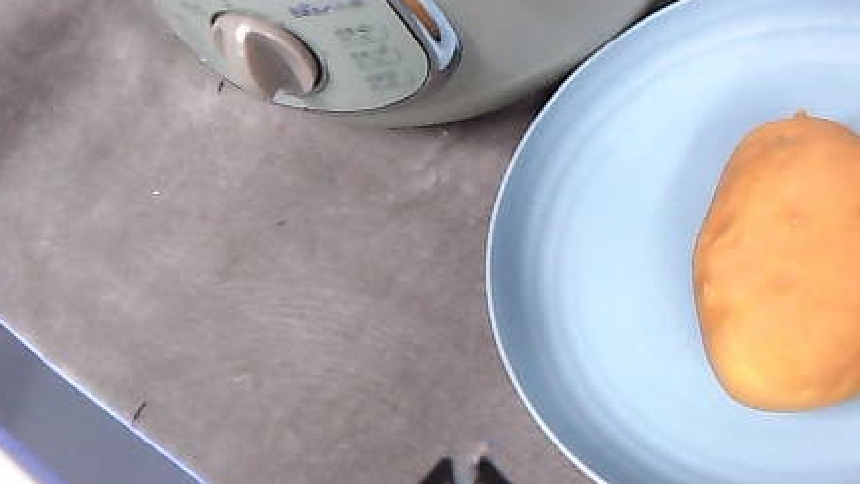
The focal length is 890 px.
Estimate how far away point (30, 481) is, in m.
0.395
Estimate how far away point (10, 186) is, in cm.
46.1
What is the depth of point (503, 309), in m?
0.315
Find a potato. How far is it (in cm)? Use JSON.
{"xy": [807, 238], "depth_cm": 24.9}
